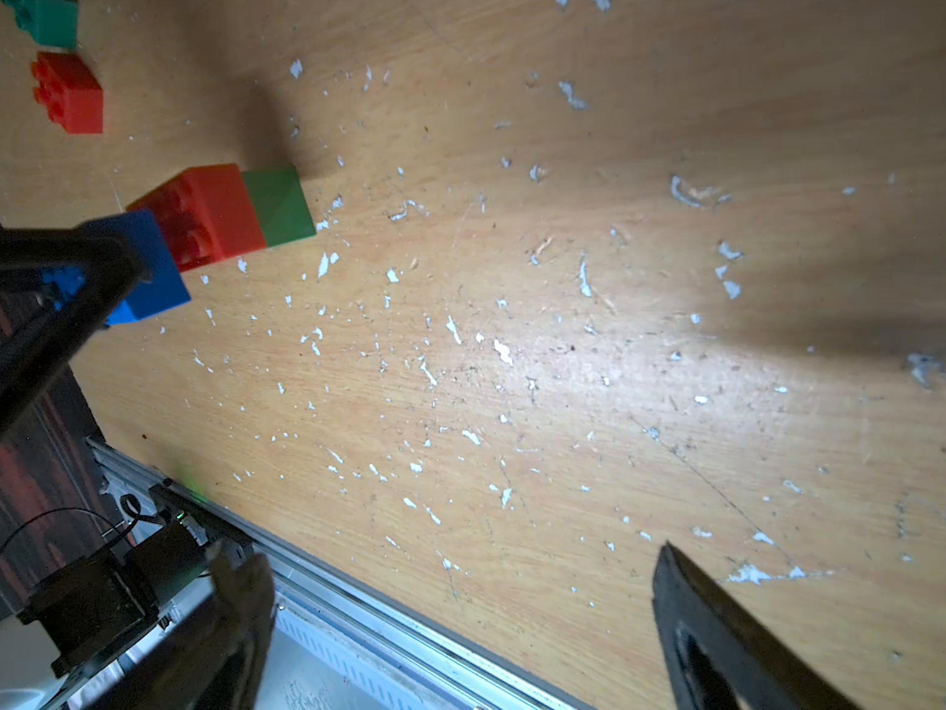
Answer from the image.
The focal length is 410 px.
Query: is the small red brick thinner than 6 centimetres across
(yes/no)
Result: yes
